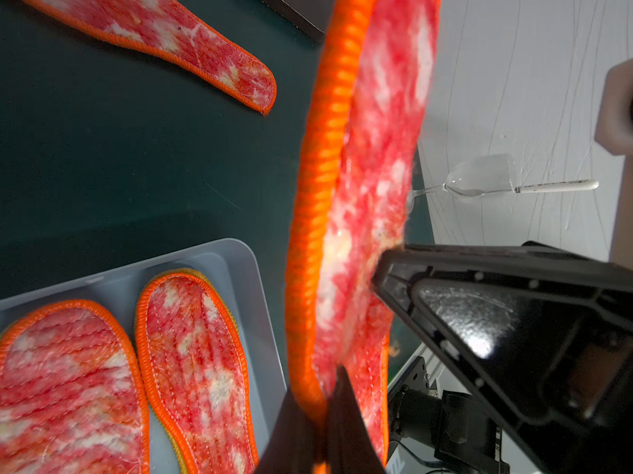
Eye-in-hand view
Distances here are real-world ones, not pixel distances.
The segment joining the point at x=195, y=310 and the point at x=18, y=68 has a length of 19.0 cm.
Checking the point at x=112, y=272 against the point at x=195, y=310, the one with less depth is the point at x=112, y=272.
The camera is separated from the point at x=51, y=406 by 15.7 cm.
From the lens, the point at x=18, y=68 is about 17.3 cm away.
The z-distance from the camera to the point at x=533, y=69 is 46.4 cm.
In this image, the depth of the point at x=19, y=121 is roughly 17.2 cm.
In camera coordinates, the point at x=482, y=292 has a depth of 9.2 cm.
